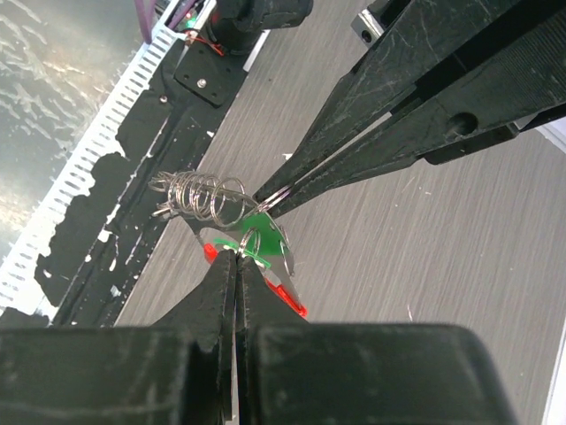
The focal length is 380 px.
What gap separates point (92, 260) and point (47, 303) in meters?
0.062

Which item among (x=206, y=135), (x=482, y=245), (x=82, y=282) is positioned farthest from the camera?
(x=482, y=245)

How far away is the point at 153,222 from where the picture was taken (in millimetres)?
433

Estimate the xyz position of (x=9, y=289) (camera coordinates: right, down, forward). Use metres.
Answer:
(-0.279, 0.078, 0.361)

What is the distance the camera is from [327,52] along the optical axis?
1.869 feet

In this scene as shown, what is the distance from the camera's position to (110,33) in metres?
0.433

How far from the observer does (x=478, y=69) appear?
114 millimetres

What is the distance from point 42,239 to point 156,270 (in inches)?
4.96

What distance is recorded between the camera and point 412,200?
1.998 feet

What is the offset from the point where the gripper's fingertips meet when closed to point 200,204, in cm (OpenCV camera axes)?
(-2.3, -2.4, 4.0)

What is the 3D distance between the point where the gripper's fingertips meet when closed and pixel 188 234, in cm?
31.8

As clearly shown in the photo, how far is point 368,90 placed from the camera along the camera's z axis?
132 millimetres

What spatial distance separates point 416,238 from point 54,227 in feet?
1.636

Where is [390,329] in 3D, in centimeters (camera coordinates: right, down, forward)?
(1.0, 1.1, 3.6)

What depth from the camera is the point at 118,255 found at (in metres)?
0.412

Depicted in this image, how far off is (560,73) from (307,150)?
0.248 ft

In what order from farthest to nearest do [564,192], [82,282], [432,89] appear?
[564,192] → [82,282] → [432,89]

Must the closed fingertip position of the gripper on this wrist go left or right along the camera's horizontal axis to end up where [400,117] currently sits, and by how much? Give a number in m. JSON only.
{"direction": "right", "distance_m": 0.057}

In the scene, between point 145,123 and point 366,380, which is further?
point 145,123

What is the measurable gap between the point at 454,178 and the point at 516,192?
0.150m

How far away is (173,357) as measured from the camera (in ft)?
0.119

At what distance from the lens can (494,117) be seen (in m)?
0.119

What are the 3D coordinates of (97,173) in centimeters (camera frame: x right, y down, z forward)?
(-20.7, -4.3, 40.9)

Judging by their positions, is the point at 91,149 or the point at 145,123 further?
the point at 145,123

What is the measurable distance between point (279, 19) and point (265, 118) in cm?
13.5

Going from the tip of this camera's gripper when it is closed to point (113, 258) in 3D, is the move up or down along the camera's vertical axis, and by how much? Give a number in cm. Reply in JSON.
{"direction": "down", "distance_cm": 3.2}

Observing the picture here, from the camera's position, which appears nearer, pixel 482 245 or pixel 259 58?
pixel 259 58
